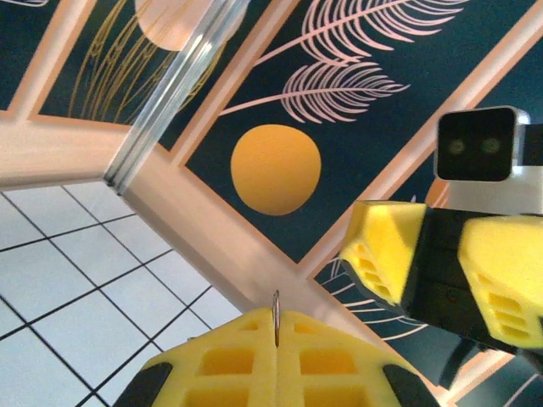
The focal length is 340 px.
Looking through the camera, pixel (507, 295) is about 0.12 m away.
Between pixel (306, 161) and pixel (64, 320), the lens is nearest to pixel (64, 320).
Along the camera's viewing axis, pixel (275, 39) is 0.61 m out.
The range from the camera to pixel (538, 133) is 0.17 m.
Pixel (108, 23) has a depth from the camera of 0.46 m.
